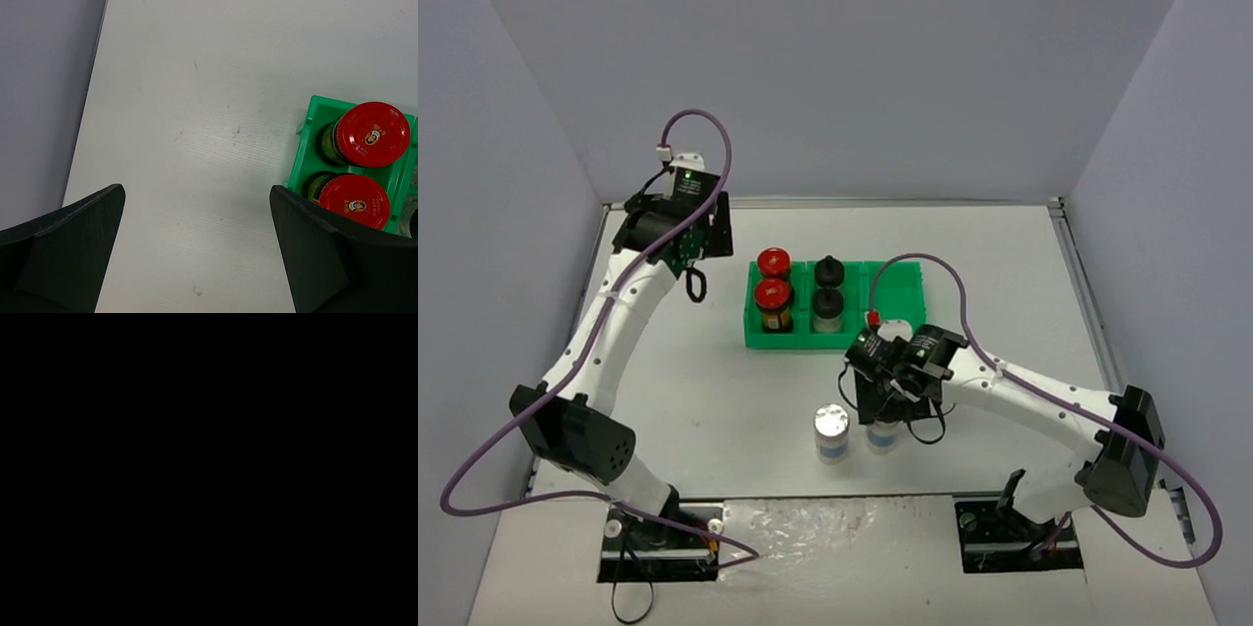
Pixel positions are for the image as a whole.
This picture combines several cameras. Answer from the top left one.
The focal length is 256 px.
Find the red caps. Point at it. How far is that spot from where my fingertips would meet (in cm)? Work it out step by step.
Where the fingertips would meet: at (197, 189), depth ≈ 14.9 cm
Red caps: at (366, 157), depth ≈ 25.0 cm
Forward = object depth − fingertip depth = 25.0 − 14.9 = 10.1 cm
Right of the fingertips ≈ 16.3 cm
Down from the fingertips ≈ -2.0 cm
Total distance = √(forward² + right² + down²) = √(10.1² + 16.3² + (-2.0)²) = 19.3 cm
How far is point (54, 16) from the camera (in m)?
0.41
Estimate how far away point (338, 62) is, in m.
0.39
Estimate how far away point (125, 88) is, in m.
0.46
